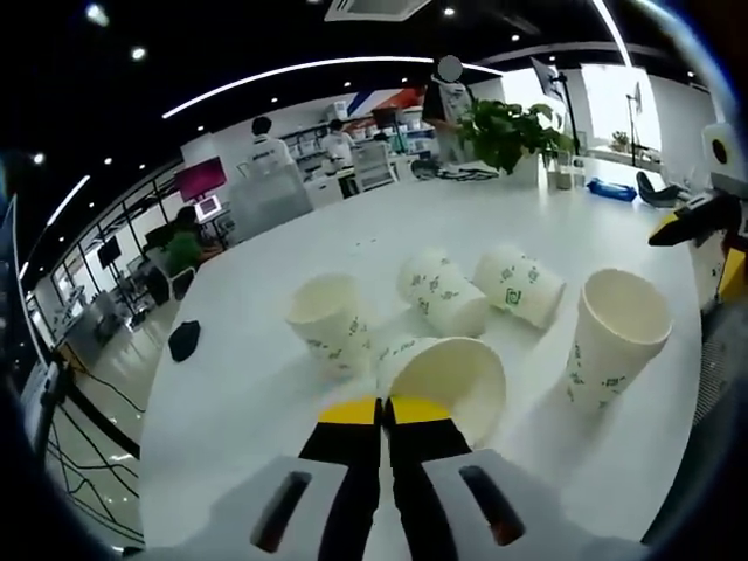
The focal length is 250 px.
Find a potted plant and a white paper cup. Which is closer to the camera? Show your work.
Potted plant: pixel (507, 137), depth ≈ 57.6 cm
White paper cup: pixel (331, 318), depth ≈ 18.6 cm
Compare the depths: 18.6 < 57.6
Closer: white paper cup
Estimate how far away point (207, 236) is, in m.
3.16
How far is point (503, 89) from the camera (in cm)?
398.7
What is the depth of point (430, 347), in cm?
11.2
